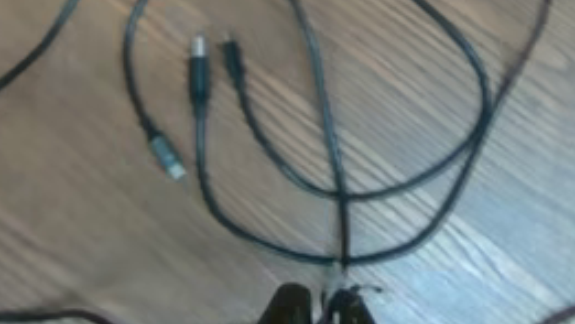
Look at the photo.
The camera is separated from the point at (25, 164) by 44.6 cm.
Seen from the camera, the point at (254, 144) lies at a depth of 44.4 cm.
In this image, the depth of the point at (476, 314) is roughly 43.2 cm.
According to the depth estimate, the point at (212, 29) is 45.0 cm from the camera.
